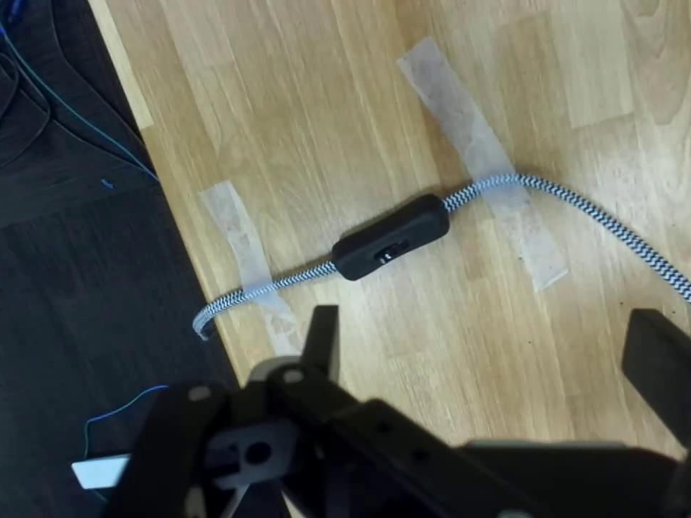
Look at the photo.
The surface at (281, 347) sits 30 cm from the camera.
The camera's distance to the surface at (538, 412) comes out to 27 cm.
Measured from the camera, the closer of the surface at (579, 172) and the surface at (416, 316) is the surface at (579, 172).
From the viewpoint of this photo, the black switch seen at (391, 238) is 24 cm away.
The surface at (271, 96) lies at roughly 25 cm from the camera.
Depth comparison of the surface at (265, 342) and the surface at (28, 291): the farther is the surface at (28, 291).
The black switch seen at (391, 238) and the surface at (579, 172) are 9 cm apart.
